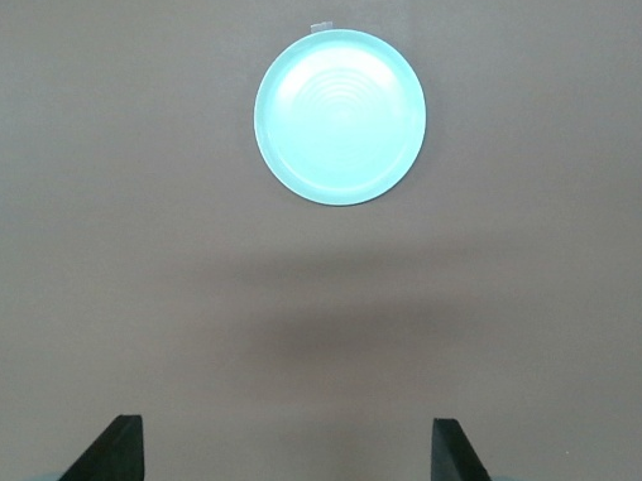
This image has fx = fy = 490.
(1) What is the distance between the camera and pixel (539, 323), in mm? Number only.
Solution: 573
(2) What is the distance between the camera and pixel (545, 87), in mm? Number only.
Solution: 516
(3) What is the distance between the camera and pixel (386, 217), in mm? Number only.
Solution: 559
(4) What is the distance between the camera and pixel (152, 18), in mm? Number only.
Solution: 527
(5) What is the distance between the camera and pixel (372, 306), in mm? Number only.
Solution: 582
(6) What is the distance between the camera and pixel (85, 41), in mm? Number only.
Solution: 536
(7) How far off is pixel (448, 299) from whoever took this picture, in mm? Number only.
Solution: 575
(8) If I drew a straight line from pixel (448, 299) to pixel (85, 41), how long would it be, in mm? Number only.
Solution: 502
